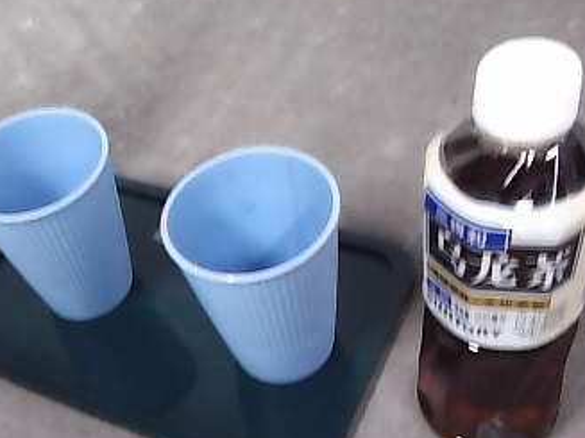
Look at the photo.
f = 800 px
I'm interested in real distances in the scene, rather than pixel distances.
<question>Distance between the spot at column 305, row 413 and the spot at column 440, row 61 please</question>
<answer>about 29 centimeters</answer>
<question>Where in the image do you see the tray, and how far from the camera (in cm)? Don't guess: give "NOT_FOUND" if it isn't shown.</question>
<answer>column 149, row 369, 44 centimeters</answer>
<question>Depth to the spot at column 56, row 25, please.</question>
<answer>about 68 centimeters</answer>
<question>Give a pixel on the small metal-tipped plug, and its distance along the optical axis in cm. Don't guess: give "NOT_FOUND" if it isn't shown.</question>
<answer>NOT_FOUND</answer>
